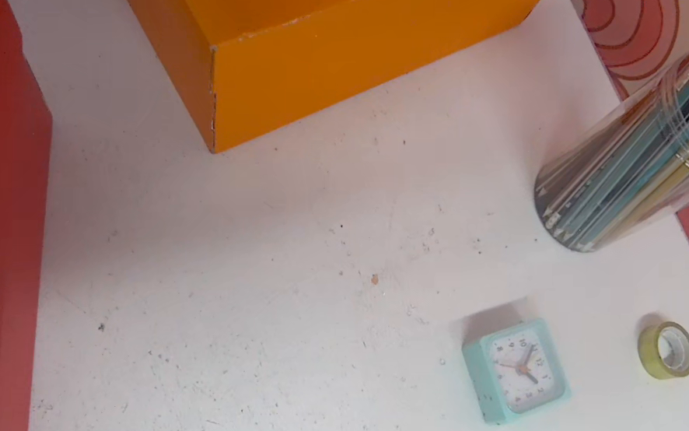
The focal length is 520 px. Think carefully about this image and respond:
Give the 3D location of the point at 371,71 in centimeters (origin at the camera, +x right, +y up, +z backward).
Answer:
(2.2, 10.2, -41.5)

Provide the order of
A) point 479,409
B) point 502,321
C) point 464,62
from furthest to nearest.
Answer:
point 464,62 > point 502,321 > point 479,409

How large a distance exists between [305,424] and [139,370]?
110 millimetres

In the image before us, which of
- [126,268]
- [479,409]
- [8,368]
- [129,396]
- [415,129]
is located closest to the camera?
[8,368]

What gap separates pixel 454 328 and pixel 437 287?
0.105 ft

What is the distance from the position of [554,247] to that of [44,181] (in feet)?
1.265

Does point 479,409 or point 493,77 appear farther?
point 493,77

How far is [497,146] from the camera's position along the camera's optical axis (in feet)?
1.511

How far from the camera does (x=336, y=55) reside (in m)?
0.364

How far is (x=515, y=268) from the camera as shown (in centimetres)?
42.2

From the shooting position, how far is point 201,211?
0.371 metres

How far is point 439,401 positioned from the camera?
0.366 metres

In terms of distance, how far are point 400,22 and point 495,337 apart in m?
0.216

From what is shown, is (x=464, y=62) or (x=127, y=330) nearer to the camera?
(x=127, y=330)

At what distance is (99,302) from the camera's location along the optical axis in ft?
1.091

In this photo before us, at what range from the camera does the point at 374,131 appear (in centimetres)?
43.3

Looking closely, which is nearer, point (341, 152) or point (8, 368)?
point (8, 368)

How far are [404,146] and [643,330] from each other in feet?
0.828

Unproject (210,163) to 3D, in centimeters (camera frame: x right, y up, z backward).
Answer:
(-9.6, 3.3, -38.6)

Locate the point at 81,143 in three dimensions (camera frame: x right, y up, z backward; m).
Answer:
(-0.177, 0.043, -0.367)

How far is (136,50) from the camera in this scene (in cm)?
40.2

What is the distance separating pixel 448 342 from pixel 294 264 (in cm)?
12.7

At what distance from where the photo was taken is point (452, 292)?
39.9cm
